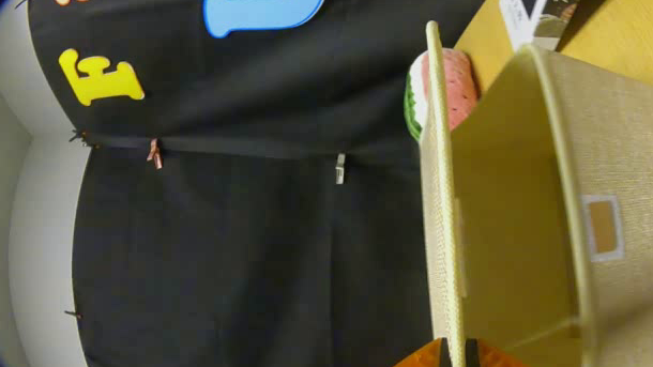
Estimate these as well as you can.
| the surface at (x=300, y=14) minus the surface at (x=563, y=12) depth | 46.9 cm |
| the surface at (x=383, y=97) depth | 95.1 cm |
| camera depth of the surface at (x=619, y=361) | 11.5 cm |
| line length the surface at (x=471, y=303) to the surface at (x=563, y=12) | 36.8 cm |
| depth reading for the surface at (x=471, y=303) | 28.5 cm |
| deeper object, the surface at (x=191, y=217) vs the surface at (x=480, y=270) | the surface at (x=191, y=217) |
